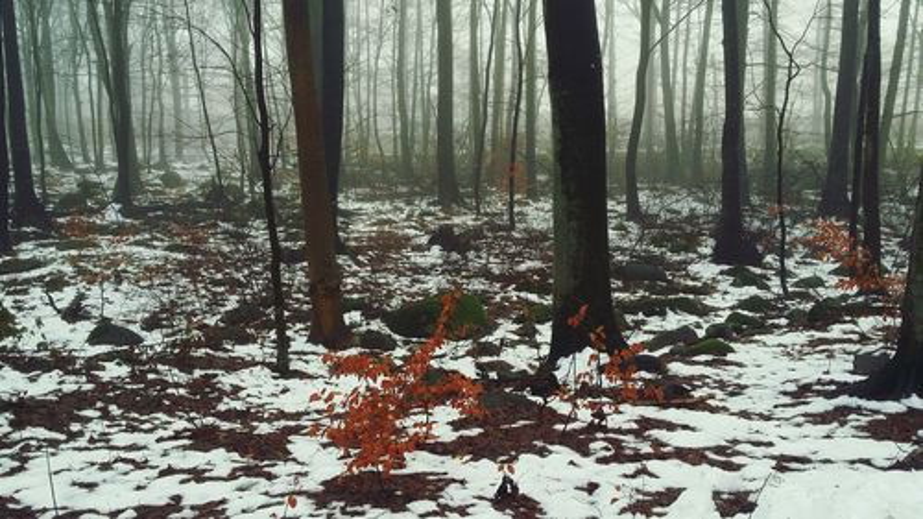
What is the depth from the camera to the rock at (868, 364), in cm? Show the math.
Edges: (853, 359), (889, 359)
Physical size parallel to the image plane ≈ 33.5 cm
Size in pixels = 889 − 853 = 36 px
Focal length ≈ 730 px
Depth = focal length × physical size ÷ size in pixels = 730 × 33.5 ÷ 36 = 679.3 cm
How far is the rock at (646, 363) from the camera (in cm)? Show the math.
Edges: (630, 360), (666, 365)
Physical size parallel to the image plane ≈ 36.6 cm
Size in pixels = √((666 − 630)² + (365 − 360)²) = 36 px
Depth = focal length × physical size ÷ size in pixels = 730 × 36.6 ÷ 36 = 742.2 cm
